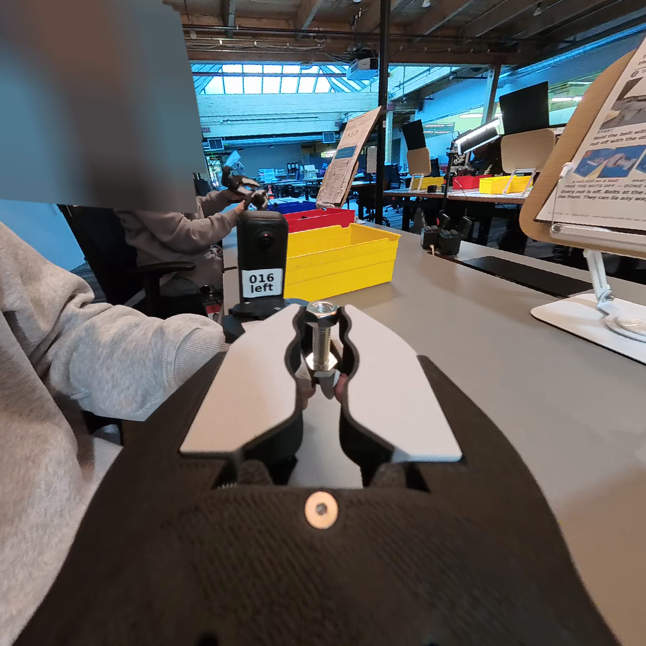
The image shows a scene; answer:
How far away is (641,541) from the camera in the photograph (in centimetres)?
17.9

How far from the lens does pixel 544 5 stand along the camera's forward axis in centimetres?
488.0

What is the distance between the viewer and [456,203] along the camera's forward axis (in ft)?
7.370

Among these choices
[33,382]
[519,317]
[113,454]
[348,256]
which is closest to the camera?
[33,382]

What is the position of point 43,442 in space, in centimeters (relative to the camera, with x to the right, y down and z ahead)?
(-25.4, 10.9, 24.7)

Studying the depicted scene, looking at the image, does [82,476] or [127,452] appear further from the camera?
[82,476]

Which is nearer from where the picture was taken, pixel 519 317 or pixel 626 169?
pixel 626 169

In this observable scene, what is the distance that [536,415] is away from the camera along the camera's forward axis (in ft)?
0.895

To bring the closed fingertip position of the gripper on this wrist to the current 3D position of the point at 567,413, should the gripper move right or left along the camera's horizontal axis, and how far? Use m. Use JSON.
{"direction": "right", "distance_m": 0.245}

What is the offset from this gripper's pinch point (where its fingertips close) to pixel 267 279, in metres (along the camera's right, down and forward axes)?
(-0.054, -0.036, 0.124)

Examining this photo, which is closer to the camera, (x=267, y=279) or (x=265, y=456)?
(x=265, y=456)

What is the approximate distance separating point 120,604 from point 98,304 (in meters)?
0.406

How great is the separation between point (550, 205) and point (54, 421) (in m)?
0.650

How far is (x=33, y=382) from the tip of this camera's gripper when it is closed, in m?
0.299

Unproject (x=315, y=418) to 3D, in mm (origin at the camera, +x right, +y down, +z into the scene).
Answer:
(-9, 103, 293)

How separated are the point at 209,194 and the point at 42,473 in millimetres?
1291

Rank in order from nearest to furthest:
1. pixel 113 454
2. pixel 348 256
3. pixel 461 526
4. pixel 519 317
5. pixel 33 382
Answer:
1. pixel 461 526
2. pixel 33 382
3. pixel 113 454
4. pixel 519 317
5. pixel 348 256

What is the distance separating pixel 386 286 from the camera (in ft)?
1.965

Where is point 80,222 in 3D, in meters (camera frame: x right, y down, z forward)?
(-0.653, -0.271, 0.730)

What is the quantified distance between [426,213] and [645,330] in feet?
10.301

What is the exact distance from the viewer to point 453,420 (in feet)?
0.239

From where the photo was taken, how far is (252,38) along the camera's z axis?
4.769 meters

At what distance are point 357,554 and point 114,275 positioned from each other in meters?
1.200

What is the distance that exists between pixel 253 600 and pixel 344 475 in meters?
0.217

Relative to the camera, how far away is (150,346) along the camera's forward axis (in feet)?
1.010

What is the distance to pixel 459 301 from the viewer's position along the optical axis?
50.8 centimetres

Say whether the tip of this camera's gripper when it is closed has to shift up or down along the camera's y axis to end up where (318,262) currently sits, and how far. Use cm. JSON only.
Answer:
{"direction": "up", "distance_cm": 10.6}
